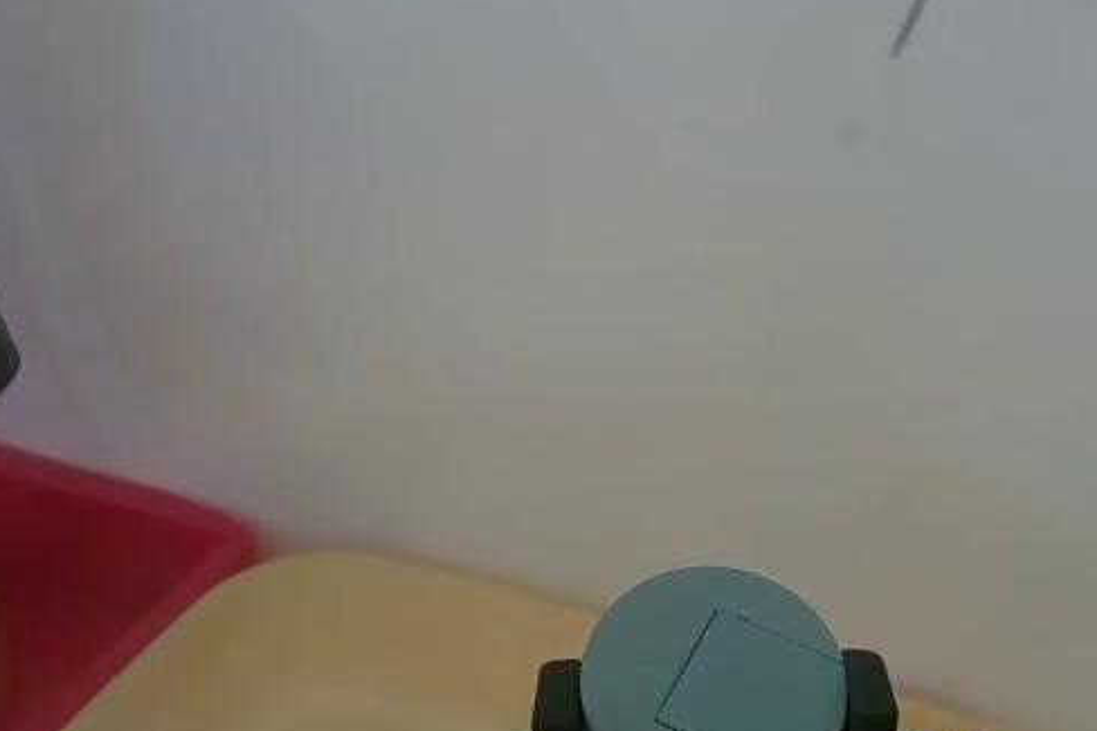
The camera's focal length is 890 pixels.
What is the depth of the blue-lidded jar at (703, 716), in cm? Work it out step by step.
Physical size ≈ 4.6 cm
Opposite edges: (585, 716), (844, 716)
Size in the image = 844 - 585 = 259 px
Depth = focal length * physical size / size in the image = 890 * 4.6 / 259 = 15.8 cm
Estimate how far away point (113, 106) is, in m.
0.308
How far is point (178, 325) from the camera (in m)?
0.352
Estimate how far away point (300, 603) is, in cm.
36.7
